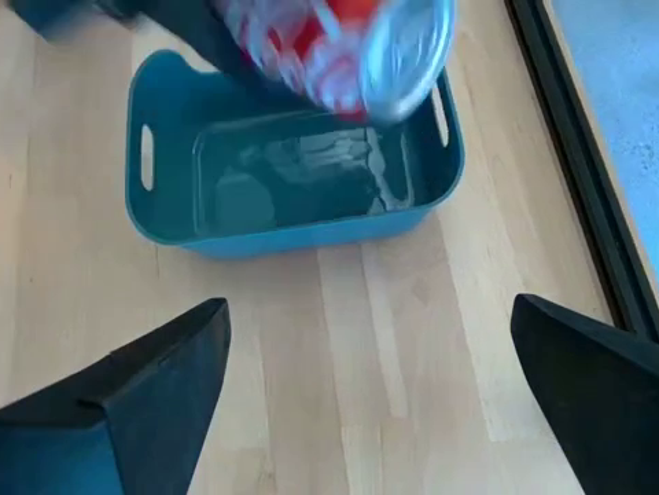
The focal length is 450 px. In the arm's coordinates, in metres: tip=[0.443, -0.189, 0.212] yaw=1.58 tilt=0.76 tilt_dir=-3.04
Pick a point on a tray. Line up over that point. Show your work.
Tray: pixel (294, 180)
Going straight down, the gripper lands at: (372, 393)
Error right in the image ≈ -0.057 m
Error up in the image ≈ 0.159 m
Image right, in the arm's axes = (cos(yaw), sin(yaw)) = (cos(1.58), sin(1.58)) = (-0.009, 1.000)
Image up, in the arm's axes = (-sin(yaw), cos(yaw)) = (-1.000, -0.009)
Move = error right * image right + error up * image up = -0.057 * (-0.009, 1.000) + 0.159 * (-1.000, -0.009) = (-0.158, -0.058) m
Target = tip + move = (0.443, -0.189) + (-0.158, -0.058) = (0.285, -0.247) m
Length of the move = sqrt((-0.158)^2 + (-0.058)^2) = 0.168 m
Lined up before moving (within 0.02 m)? 0.168 >= 0.02, so no
